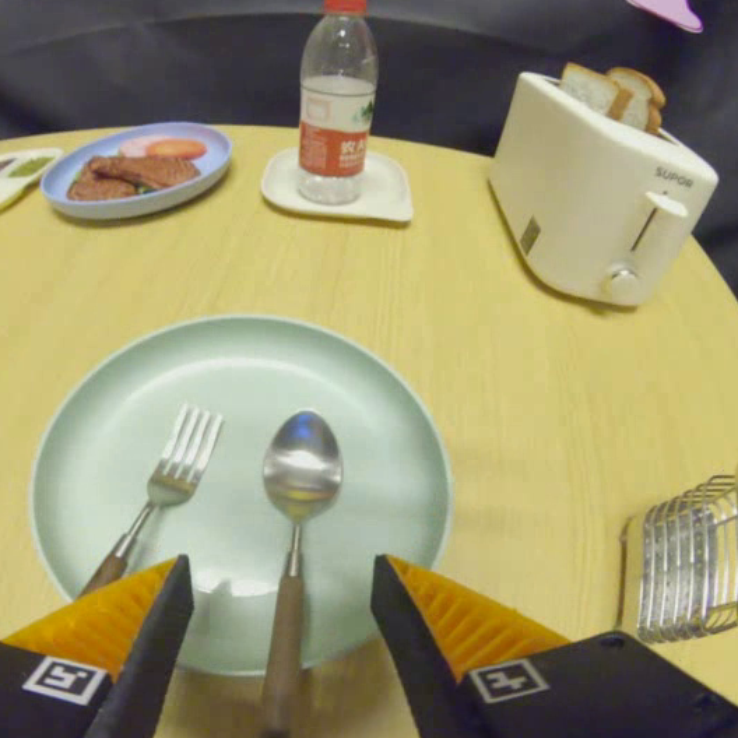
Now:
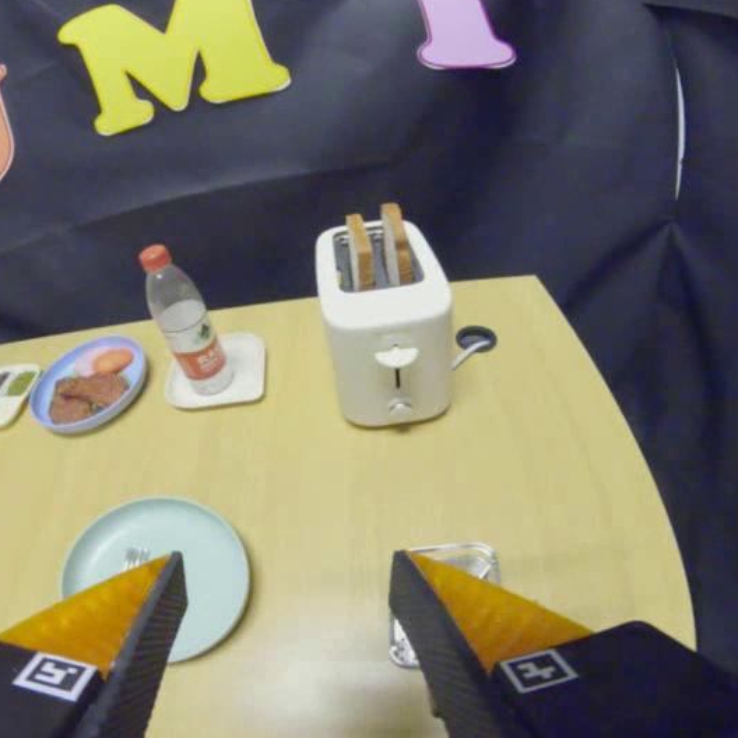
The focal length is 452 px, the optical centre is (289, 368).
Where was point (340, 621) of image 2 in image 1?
[560, 565]
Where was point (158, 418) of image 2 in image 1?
[244, 219]
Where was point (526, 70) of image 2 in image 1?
[697, 44]
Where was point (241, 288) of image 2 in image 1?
hidden
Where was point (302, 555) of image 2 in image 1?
[503, 452]
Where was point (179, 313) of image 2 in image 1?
[355, 73]
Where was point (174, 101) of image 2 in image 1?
out of view
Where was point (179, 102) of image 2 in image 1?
out of view
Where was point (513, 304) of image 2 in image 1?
hidden
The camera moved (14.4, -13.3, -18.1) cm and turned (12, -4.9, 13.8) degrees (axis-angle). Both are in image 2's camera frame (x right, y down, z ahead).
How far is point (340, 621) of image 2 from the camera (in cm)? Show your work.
In image 1: (560, 565)
Lens distortion: too large to triangulate
Depth by eye ≈ 32.7 cm
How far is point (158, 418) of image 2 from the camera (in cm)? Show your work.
In image 1: (244, 219)
Lens distortion: too large to triangulate
Depth by eye ≈ 58.4 cm
